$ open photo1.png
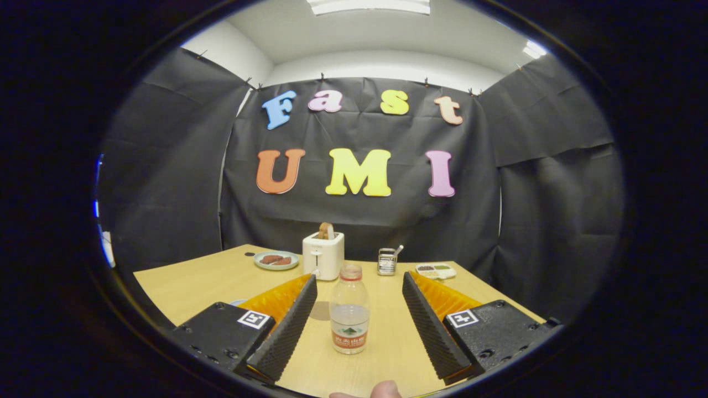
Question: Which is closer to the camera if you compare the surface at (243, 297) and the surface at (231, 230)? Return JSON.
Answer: {"value": "surface at (243, 297)"}

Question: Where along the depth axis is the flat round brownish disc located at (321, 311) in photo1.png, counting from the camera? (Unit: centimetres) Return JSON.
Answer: {"value_cm": 35.0}

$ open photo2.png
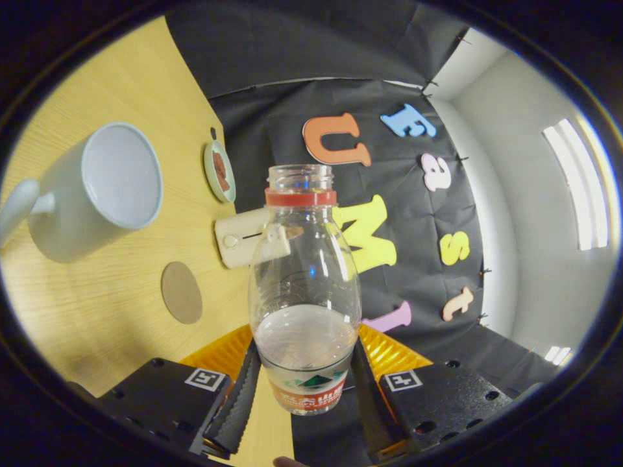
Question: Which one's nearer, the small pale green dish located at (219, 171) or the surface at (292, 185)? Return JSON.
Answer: {"value": "surface at (292, 185)"}

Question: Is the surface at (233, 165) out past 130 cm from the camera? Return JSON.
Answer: {"value": false}

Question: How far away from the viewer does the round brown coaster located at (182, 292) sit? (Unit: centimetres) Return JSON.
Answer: {"value_cm": 22.7}

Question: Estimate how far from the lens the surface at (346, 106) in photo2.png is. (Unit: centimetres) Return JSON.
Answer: {"value_cm": 90.3}

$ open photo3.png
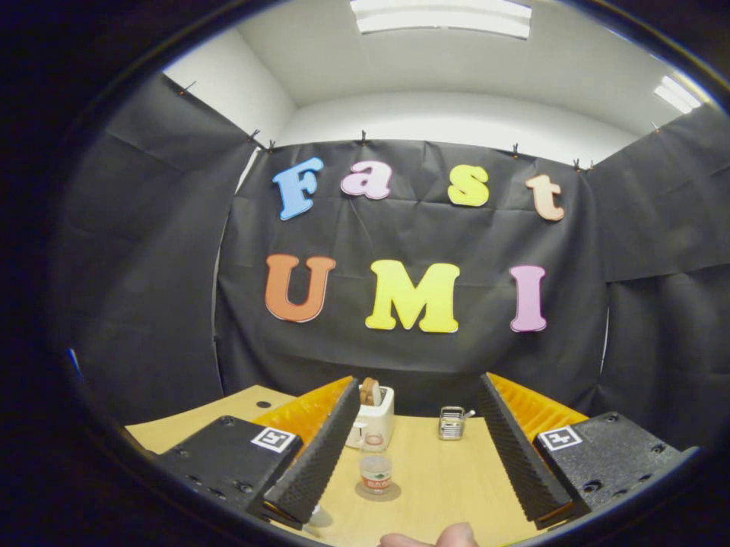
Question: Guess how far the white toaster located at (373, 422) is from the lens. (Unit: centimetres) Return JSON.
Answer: {"value_cm": 50.5}

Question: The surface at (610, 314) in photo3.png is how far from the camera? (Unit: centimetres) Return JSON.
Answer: {"value_cm": 65.6}

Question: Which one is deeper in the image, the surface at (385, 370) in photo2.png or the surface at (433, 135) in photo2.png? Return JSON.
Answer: {"value": "surface at (433, 135) in photo2.png"}

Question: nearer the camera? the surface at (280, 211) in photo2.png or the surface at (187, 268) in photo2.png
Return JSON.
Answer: {"value": "surface at (280, 211) in photo2.png"}

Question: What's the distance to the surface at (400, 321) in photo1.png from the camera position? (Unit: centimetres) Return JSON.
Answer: {"value_cm": 31.2}

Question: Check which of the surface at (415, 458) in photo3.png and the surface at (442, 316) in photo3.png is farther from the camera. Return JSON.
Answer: {"value": "surface at (442, 316) in photo3.png"}

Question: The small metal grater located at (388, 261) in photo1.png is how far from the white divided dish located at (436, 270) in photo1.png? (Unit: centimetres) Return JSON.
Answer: {"value_cm": 19.2}

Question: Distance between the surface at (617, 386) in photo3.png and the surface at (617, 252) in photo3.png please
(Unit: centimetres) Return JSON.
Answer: {"value_cm": 68.0}

